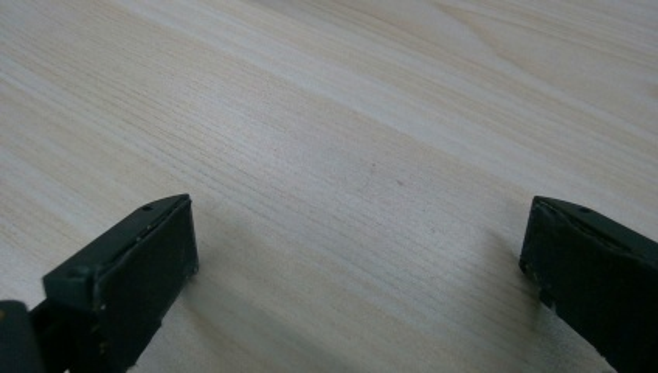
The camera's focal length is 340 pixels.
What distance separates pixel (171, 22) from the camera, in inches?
5.6 in
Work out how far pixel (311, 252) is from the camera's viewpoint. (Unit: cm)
9.9 cm
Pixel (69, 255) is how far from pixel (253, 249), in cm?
5.4 cm
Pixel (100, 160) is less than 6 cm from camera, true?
No
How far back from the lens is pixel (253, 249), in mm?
100 mm
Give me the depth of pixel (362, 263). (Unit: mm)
98 mm
